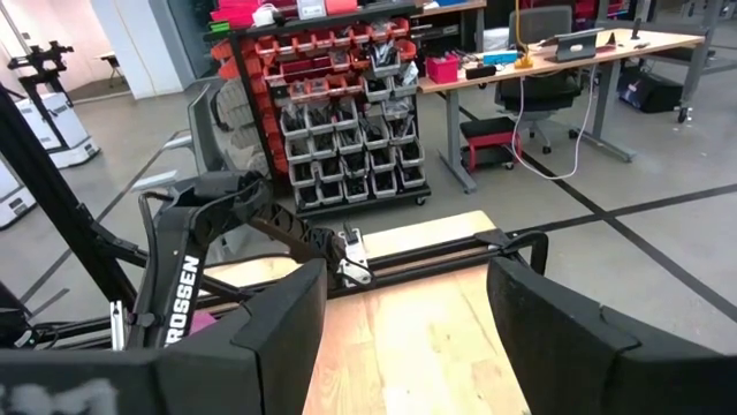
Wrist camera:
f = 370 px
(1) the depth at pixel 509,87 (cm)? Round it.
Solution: 293
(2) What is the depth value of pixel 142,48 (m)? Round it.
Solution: 5.28
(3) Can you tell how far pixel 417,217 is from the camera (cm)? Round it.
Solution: 246
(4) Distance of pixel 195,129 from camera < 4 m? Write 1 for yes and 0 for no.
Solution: 1
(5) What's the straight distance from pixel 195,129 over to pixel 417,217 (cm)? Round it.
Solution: 141
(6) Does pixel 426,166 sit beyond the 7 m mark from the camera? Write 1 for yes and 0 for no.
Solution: 0
